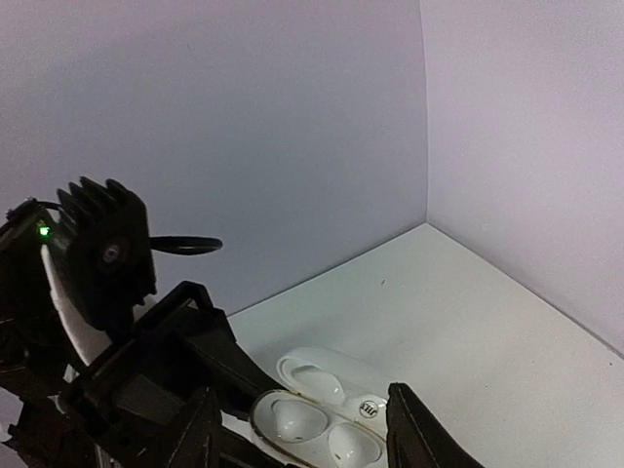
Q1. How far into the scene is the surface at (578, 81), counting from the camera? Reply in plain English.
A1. The surface at (578, 81) sits 30.9 centimetres from the camera.

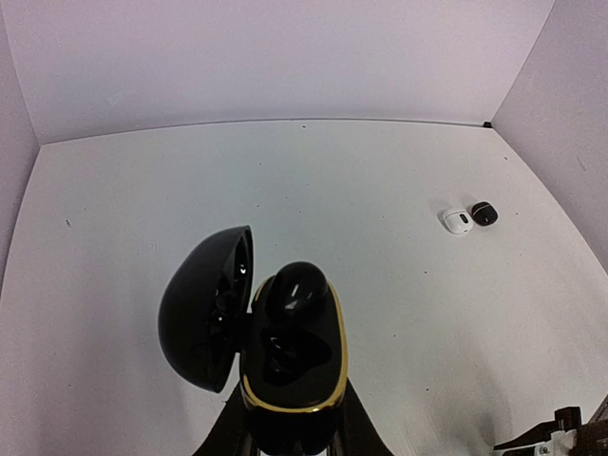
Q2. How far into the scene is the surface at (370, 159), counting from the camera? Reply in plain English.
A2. The surface at (370, 159) sits 56.3 centimetres from the camera.

